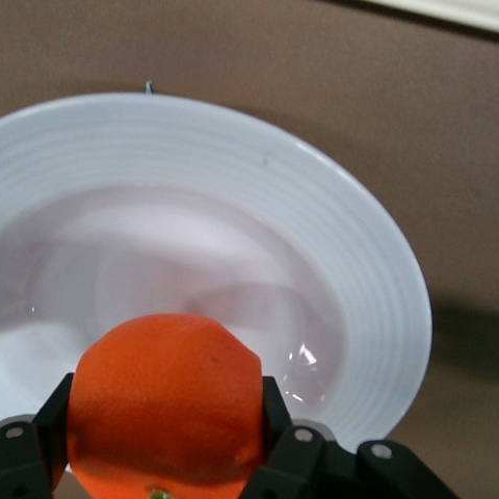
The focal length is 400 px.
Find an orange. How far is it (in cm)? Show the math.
Pixel: (165, 416)
Opposite edges: (69, 406), (261, 406)
Apparent size = 261 - 69 = 192 px
Actual size: about 5.9 cm
Depth = focal length * actual size / apparent size = 400 * 5.9 / 192 = 12.3 cm
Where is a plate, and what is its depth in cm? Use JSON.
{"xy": [86, 213], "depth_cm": 15.7}
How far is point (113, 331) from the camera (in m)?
0.143
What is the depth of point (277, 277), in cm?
16.3
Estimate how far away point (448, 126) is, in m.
0.136
